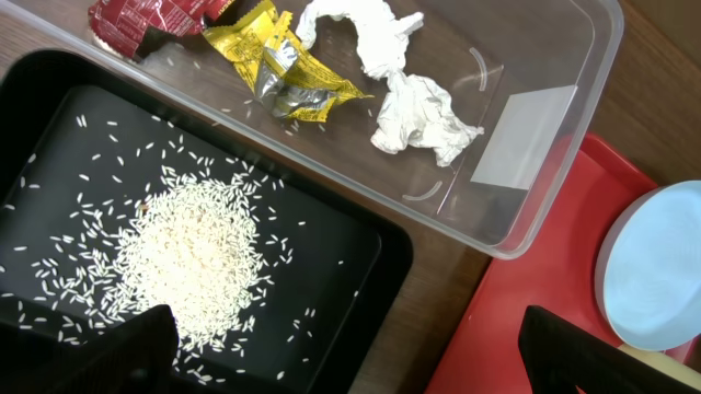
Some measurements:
* **forward reach from the gripper tips to the red tray at x=546, y=279 (mm):** 211
* **forward reach from the gripper tips to the red wrapper at x=123, y=18 (mm):** 167
* **forward reach from the gripper tips to the yellow wrapper at x=252, y=43 (mm):** 197
* **the red tray at x=546, y=279 sideways correction (mm; use signs: + is right):** 195
* **lateral correction for the red wrapper at x=123, y=18:** left
* **the yellow wrapper at x=252, y=43 lateral side vs the fingertips:** left
* **the red wrapper at x=123, y=18 vert. offset from the gripper axis, wrist cam (mm; count down as positive):** -77
